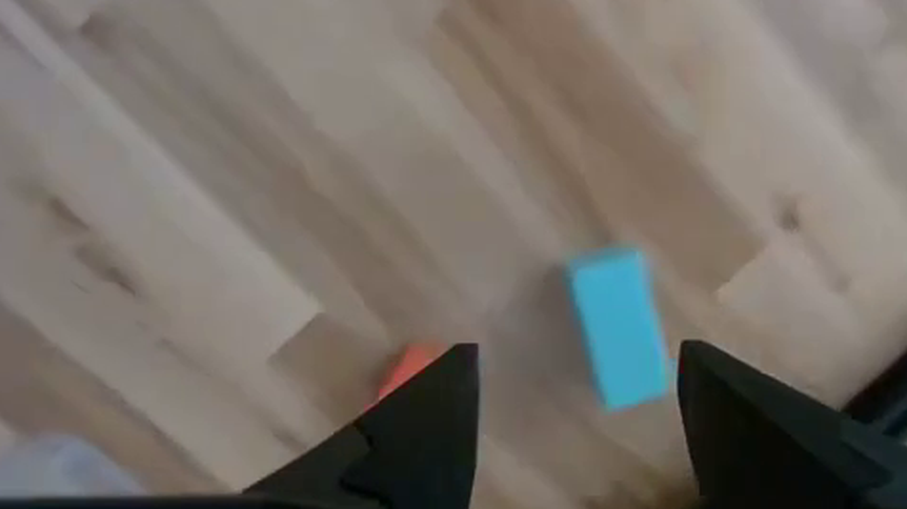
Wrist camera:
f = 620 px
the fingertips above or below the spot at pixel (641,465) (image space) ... Above
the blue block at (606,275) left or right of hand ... Right
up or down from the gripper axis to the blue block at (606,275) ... Down
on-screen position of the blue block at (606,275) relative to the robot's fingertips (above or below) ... Above
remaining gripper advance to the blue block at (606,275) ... 13.4 cm
